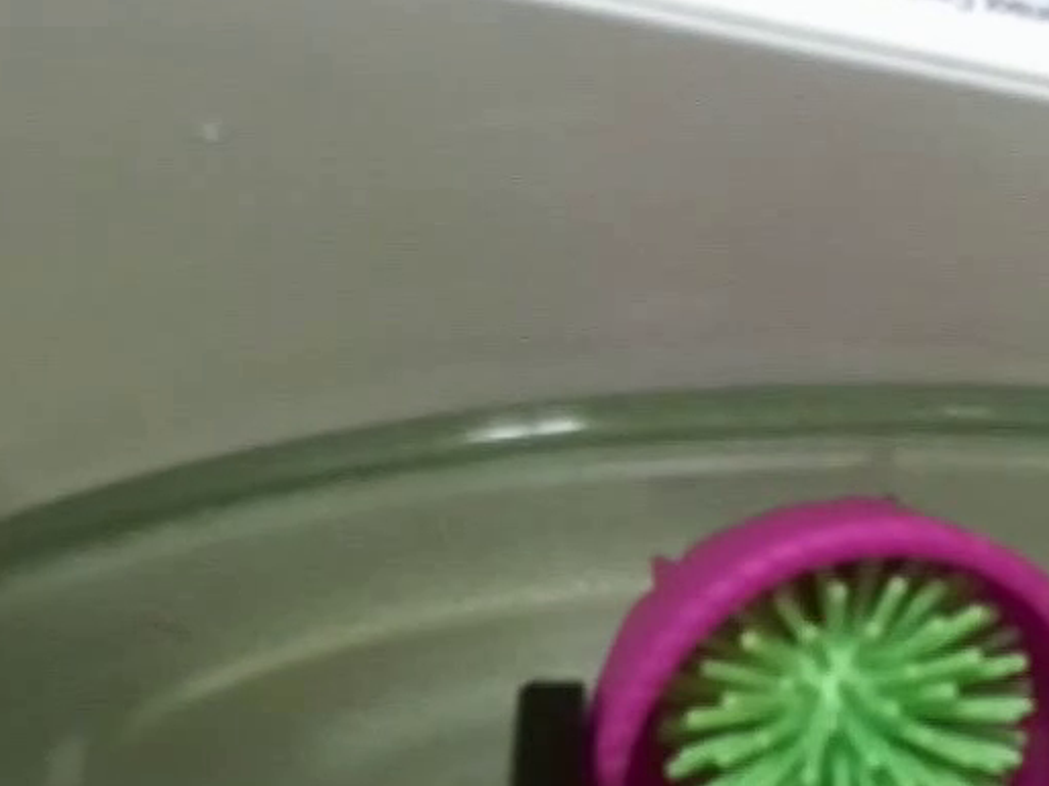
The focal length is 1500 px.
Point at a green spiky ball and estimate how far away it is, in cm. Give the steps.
Pixel: (841, 723)
Edges: (672, 781), (1025, 680)
Span in pixels = sqrt((1025 - 672)**2 + (781 - 680)**2) = 367 px
Actual span ~ 3.9 cm
Distance = focal length * actual span / span in pixels = 1500 * 3.9 / 367 = 15.9 cm
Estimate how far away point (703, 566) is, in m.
0.153
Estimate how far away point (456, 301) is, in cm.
17.1
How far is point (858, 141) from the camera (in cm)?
15.3
